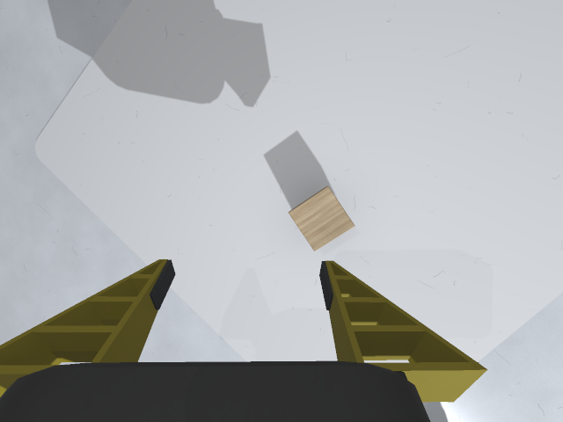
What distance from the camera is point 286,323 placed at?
0.583 feet

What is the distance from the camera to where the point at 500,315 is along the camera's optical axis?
159mm

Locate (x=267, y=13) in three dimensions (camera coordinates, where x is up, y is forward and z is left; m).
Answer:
(0.137, 0.164, 0.009)

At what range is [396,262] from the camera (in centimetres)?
16.5

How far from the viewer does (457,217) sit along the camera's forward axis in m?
0.158

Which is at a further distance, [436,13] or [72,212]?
[72,212]

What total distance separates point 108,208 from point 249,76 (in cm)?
15.0

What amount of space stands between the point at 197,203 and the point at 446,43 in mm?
199

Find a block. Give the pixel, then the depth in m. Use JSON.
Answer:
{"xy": [321, 218], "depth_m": 0.141}

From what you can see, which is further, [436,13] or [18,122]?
[18,122]

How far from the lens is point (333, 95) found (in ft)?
0.532

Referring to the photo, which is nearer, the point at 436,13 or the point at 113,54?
the point at 436,13

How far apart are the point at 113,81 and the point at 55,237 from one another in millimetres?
138

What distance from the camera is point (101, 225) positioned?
19.3 centimetres

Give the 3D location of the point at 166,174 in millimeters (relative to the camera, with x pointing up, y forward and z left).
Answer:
(28, 181, 88)

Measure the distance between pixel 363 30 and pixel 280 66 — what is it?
2.33 inches

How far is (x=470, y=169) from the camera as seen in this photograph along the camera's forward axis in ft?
0.508

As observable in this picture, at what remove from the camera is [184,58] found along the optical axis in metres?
0.173
